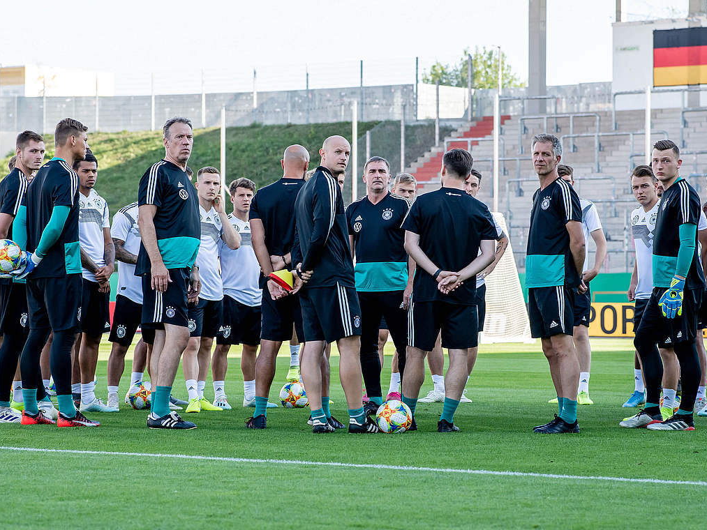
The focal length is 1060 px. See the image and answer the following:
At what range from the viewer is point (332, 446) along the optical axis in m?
7.03

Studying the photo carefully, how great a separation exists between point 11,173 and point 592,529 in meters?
5.79

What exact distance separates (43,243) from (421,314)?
2.85m

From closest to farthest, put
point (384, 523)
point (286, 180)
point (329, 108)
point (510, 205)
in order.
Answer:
point (384, 523) < point (286, 180) < point (510, 205) < point (329, 108)

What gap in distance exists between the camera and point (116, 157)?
156 feet

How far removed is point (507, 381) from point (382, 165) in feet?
17.6

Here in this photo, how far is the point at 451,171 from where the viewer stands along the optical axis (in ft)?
26.3

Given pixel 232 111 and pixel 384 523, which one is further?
pixel 232 111

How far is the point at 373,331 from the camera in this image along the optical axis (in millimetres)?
8725

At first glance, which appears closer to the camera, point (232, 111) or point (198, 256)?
point (198, 256)

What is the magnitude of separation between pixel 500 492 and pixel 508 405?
5.00 meters

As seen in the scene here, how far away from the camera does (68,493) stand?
207 inches

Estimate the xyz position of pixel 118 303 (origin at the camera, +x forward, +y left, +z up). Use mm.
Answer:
(10316, 2274, -368)

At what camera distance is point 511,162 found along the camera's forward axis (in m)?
34.7

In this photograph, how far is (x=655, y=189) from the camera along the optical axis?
1008 cm

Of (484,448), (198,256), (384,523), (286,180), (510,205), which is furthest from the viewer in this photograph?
(510,205)

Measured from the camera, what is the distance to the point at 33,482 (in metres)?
5.58

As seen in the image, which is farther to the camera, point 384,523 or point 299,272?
point 299,272

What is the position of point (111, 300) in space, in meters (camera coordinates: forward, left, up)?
(25.59, 5.81, -0.86)

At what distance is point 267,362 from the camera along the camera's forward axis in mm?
8310

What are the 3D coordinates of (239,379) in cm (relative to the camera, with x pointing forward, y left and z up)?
(1401, 151, -150)

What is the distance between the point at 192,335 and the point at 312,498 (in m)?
4.35

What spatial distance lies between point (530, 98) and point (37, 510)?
2921cm
